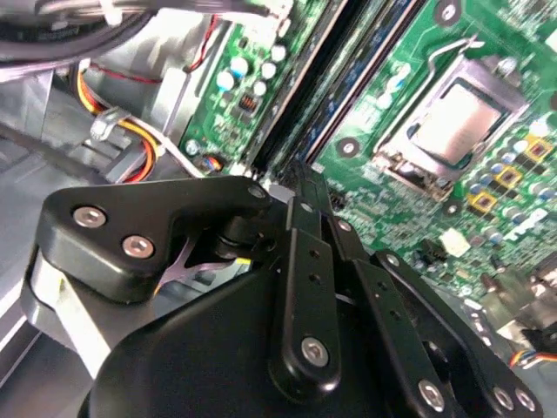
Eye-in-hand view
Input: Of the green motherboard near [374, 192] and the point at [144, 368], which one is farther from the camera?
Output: The green motherboard near [374, 192] is farther.
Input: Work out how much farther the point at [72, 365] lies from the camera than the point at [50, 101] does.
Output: The point at [72, 365] is farther by 3.7 cm.
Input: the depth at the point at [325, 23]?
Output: Estimated at 14.9 cm.
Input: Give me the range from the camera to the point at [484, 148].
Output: That's 17.8 cm.
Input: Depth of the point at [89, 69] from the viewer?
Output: That's 18.5 cm.
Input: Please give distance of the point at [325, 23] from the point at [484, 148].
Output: Approximately 10.4 cm.
